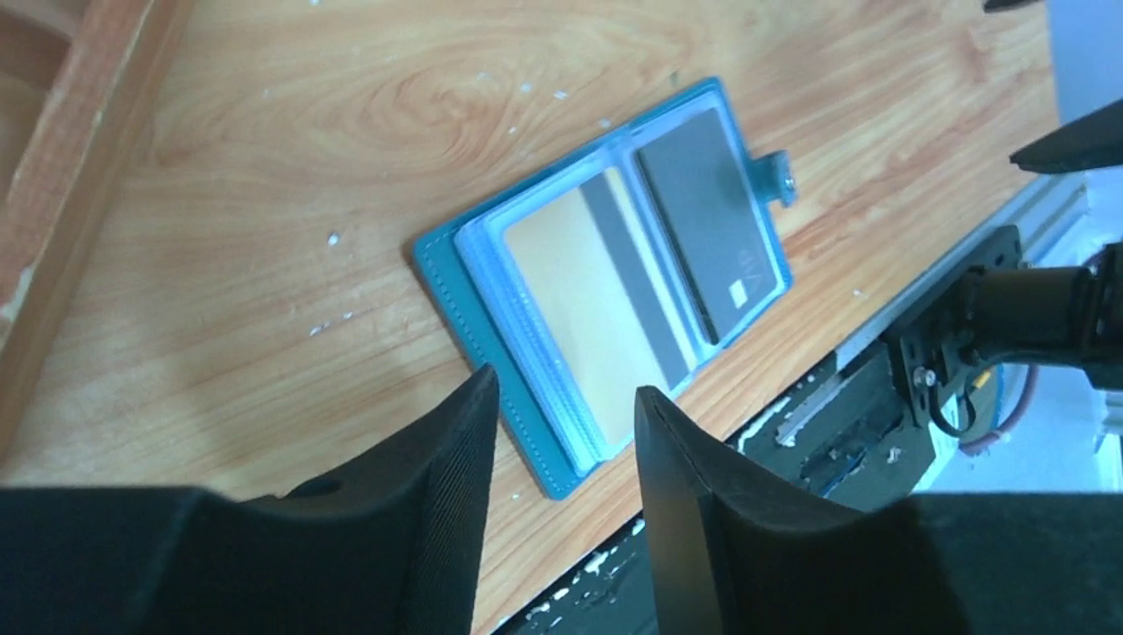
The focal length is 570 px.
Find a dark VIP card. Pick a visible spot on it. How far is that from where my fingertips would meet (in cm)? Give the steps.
Where the fingertips would meet: at (568, 394), depth ≈ 14.9 cm
Dark VIP card: at (691, 168), depth ≈ 22.7 cm
Ahead = object depth − fingertip depth = 22.7 − 14.9 = 7.8 cm
Right of the fingertips ≈ 4.9 cm
Down from the fingertips ≈ -8.0 cm
Distance = √(ahead² + right² + down²) = √(7.8² + 4.9² + (-8.0)²) = 12.2 cm
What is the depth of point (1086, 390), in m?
0.563
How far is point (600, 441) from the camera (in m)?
0.200
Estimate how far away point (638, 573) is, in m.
0.231
